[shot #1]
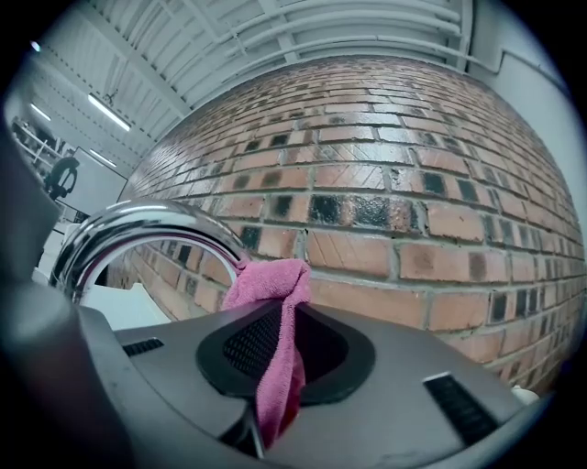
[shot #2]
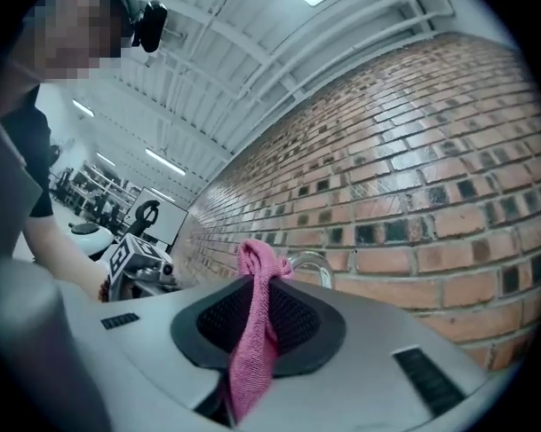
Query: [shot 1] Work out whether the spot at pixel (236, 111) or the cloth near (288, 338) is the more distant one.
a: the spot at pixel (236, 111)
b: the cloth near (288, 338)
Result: a
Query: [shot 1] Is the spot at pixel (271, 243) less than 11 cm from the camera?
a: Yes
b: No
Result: b
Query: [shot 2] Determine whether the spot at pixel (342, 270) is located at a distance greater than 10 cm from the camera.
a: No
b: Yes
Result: b
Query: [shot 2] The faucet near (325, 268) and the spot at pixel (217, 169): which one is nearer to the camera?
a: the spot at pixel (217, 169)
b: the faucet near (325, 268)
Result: b
